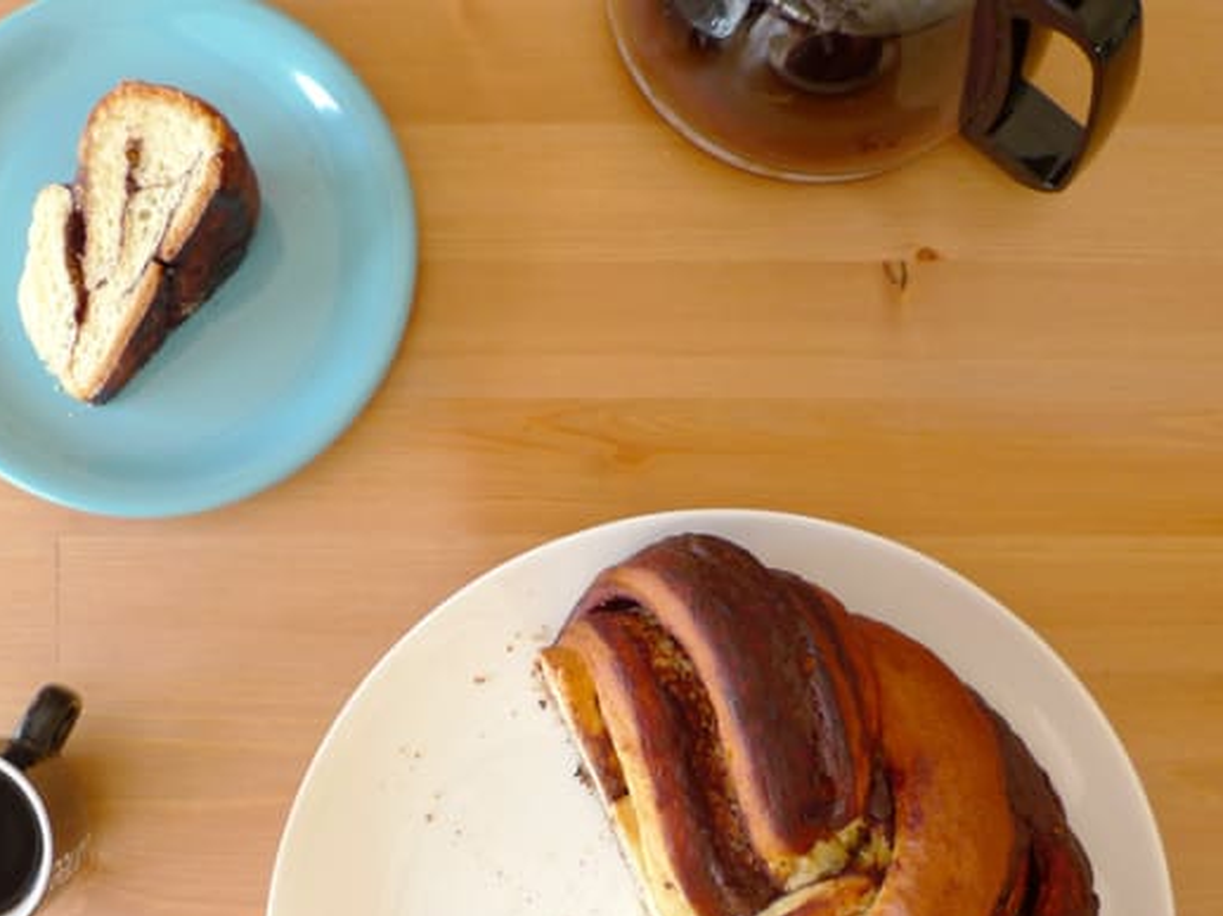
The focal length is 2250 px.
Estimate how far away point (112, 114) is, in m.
0.728
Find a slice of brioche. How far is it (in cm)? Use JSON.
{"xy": [133, 235], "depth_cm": 72.8}
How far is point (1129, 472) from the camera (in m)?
0.758
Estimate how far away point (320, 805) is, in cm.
71.4
